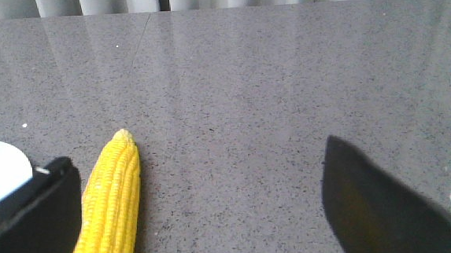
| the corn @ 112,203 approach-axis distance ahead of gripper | 159mm |
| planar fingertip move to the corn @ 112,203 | Left by 72mm; down by 135mm |
